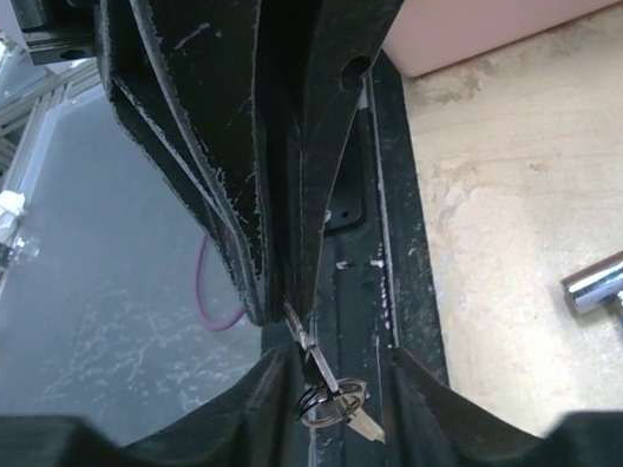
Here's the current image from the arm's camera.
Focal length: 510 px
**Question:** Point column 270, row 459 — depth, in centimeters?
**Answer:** 8.3cm

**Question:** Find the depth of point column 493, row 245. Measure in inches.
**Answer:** 14.3in

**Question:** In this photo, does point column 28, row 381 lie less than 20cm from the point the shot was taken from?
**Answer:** nope

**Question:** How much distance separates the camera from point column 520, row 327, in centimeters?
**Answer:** 32.7cm

